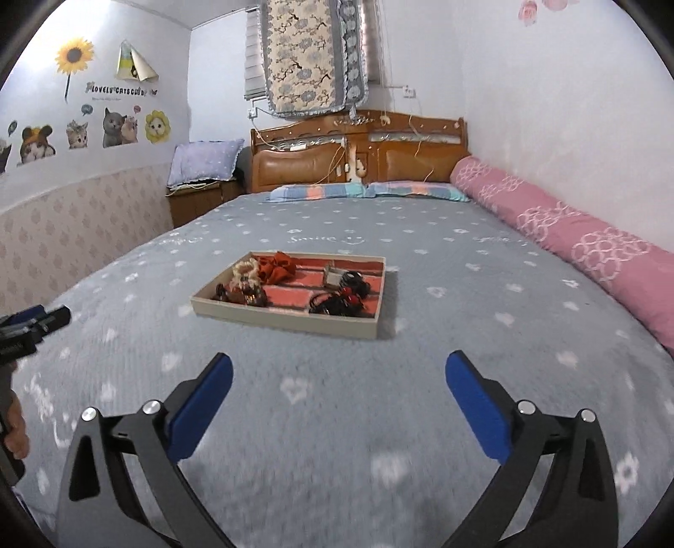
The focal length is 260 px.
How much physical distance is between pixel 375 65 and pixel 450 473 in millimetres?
2332

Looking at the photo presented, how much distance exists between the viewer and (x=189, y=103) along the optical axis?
181.2 cm

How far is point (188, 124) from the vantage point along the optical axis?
6.243ft

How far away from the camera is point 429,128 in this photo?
5.703ft

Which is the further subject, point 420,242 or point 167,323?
point 420,242

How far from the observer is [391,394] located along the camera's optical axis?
0.874 feet

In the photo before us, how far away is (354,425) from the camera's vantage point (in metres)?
0.233

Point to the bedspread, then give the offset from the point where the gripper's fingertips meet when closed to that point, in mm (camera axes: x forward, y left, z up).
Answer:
(464, 337), offset (210, -182, -52)

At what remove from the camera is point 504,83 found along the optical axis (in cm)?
97.7

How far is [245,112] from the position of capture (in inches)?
73.04

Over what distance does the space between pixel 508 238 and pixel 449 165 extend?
1202 millimetres

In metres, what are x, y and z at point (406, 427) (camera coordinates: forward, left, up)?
(0.223, -0.069, -0.151)

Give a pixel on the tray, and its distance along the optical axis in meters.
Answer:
[287, 323], 0.376 meters

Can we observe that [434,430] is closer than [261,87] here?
Yes

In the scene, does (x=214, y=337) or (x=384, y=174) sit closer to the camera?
(x=214, y=337)

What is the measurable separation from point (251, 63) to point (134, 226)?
1.684m

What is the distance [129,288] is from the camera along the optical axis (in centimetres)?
52.0

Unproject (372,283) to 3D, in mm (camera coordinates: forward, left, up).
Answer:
(510, -68, -14)

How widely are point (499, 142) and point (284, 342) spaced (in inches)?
66.27
